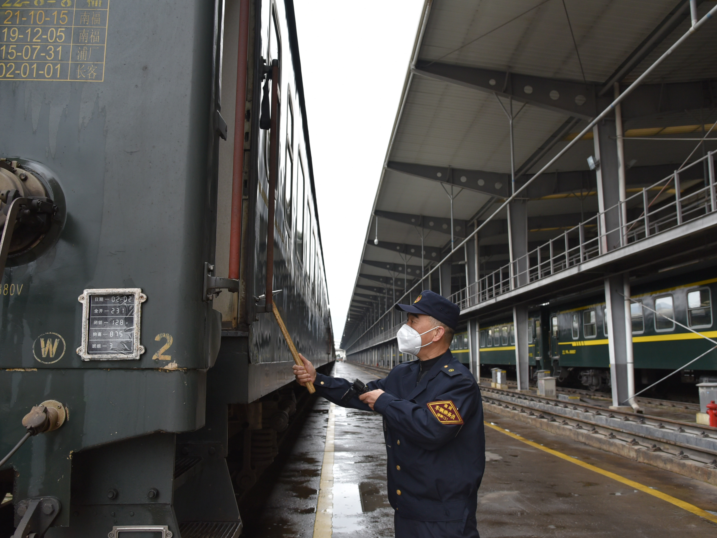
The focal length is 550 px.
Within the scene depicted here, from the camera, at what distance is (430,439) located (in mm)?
2361

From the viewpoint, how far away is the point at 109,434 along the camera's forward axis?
1873mm

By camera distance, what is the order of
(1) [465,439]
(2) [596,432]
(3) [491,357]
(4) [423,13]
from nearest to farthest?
(1) [465,439] → (2) [596,432] → (4) [423,13] → (3) [491,357]

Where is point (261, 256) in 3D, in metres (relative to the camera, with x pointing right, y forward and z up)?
(-0.58, 3.29, 0.07)

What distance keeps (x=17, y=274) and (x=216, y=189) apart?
761 mm

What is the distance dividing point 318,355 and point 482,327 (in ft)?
59.2

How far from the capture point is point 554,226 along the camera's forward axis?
951 inches

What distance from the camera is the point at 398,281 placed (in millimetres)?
42321

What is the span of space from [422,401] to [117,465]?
1.35 meters

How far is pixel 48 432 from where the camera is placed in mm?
1855

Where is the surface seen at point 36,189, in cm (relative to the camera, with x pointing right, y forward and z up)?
(-112, 192, 28)

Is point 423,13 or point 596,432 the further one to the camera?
point 423,13

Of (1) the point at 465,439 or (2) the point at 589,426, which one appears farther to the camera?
(2) the point at 589,426

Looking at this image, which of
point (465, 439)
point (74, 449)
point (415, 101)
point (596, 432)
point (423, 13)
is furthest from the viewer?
point (415, 101)

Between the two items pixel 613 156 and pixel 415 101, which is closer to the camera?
pixel 613 156

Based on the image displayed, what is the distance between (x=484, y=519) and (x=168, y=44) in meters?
4.46

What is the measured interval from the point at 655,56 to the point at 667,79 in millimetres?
712

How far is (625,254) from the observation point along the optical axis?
33.7 ft

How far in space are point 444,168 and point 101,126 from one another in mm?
17878

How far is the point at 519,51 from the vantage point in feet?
41.2

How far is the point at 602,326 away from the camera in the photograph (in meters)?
16.9

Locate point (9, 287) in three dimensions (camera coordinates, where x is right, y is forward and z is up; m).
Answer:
(-1.22, 1.92, -0.06)

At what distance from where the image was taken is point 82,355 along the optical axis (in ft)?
6.18
